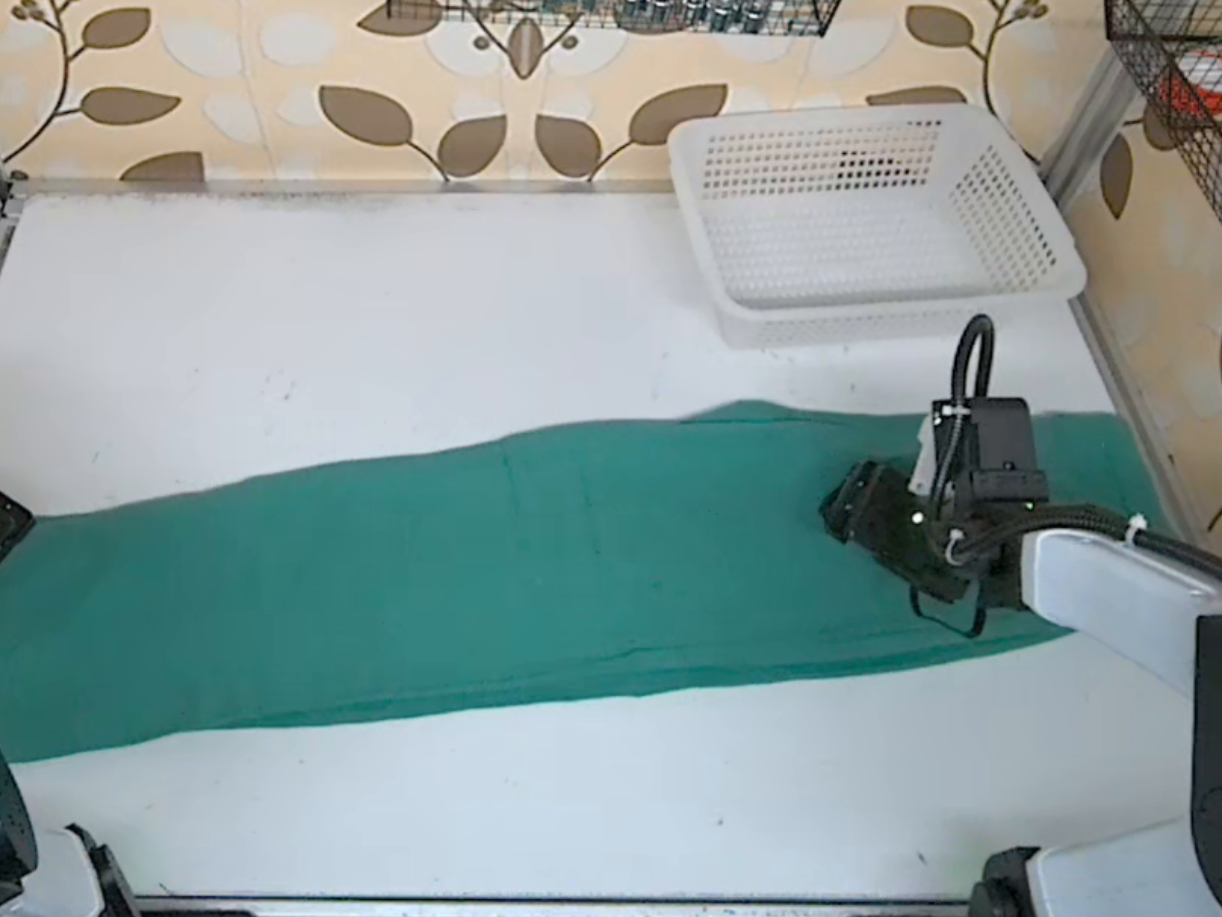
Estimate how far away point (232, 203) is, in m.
1.222
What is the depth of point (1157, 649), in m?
0.552
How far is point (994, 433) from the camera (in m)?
0.749
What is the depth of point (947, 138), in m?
1.169
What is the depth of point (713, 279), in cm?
102.7
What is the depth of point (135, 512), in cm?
97.9
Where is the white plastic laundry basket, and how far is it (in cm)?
(806, 224), 119.5 cm
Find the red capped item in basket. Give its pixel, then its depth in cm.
(1197, 80), 89.0 cm
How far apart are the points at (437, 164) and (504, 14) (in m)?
0.199
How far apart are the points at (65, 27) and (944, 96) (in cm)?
90.7
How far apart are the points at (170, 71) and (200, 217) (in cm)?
16.6
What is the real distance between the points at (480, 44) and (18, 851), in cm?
84.4
